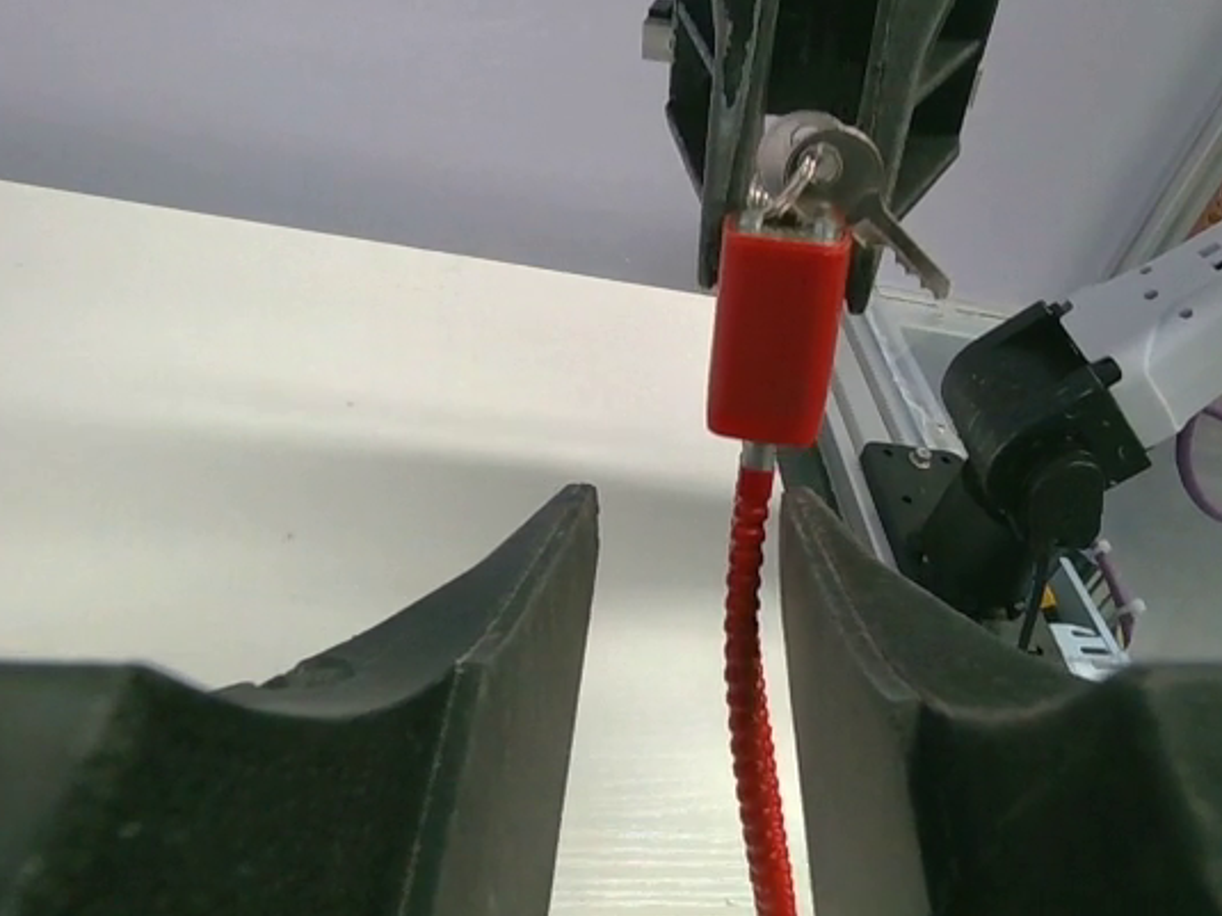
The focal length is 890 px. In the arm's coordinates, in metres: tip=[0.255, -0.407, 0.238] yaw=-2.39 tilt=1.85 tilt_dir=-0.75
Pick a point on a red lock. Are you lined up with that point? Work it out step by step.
Red lock: pixel (782, 277)
Going straight down, the gripper lands at: (681, 502)
Error right in the picture ≈ 0.002 m
Error up in the picture ≈ -0.003 m
Picture right, in the arm's axes = (cos(yaw), sin(yaw)) = (cos(-2.39), sin(-2.39)) = (-0.731, -0.683)
Picture up, in the arm's axes = (-sin(yaw), cos(yaw)) = (0.683, -0.731)
Move = error right * picture right + error up * picture up = 0.002 * (-0.731, -0.683) + (-0.003) * (0.683, -0.731) = (-0.004, 0.001) m
Goal = tip + move = (0.255, -0.407) + (-0.004, 0.001) = (0.251, -0.406) m
Distance to move = sqrt((-0.004)^2 + 0.001^2) = 0.004 m
Lined up (within 0.02 m)? 0.004 < 0.02, so yes
